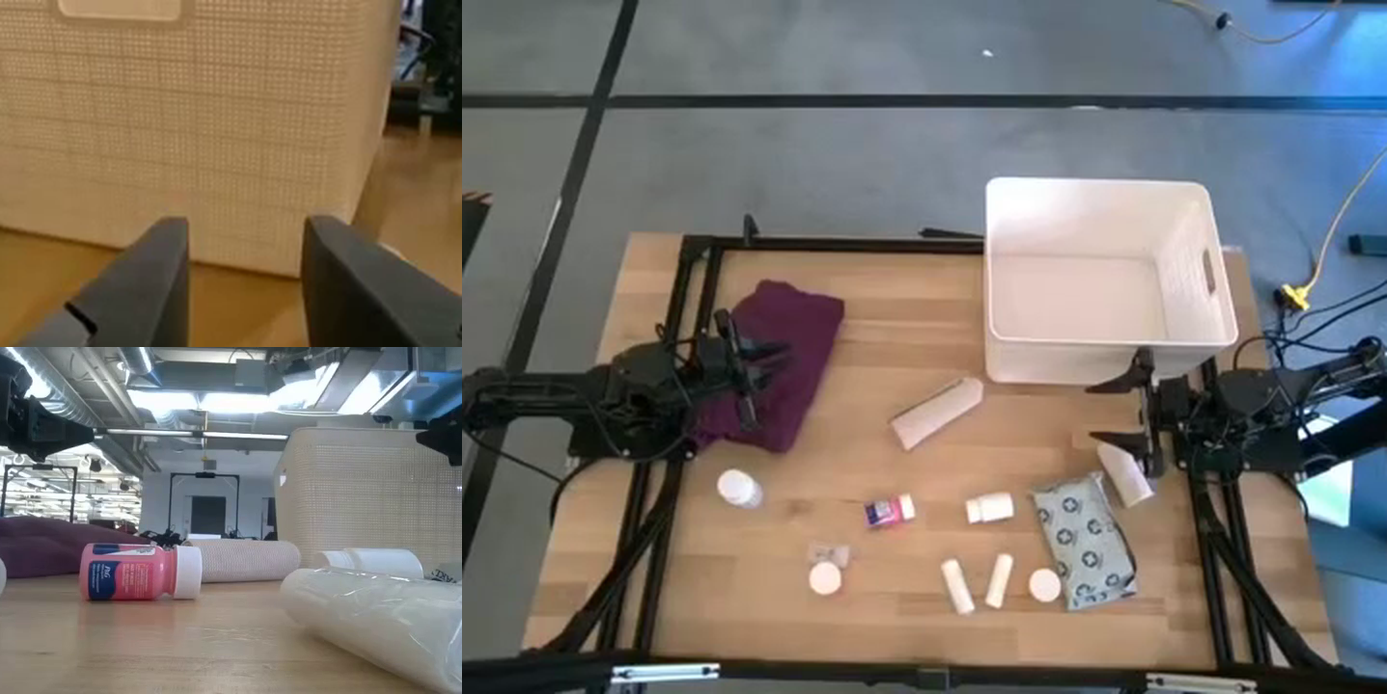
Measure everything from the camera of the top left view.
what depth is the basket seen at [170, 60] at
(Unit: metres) 0.41 metres.
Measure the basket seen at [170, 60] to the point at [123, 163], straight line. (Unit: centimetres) 8 centimetres.
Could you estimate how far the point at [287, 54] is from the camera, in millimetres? 385 millimetres.
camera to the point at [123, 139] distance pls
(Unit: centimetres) 44 centimetres.
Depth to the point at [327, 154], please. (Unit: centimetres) 41 centimetres.
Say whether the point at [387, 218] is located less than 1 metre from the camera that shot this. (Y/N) Y.
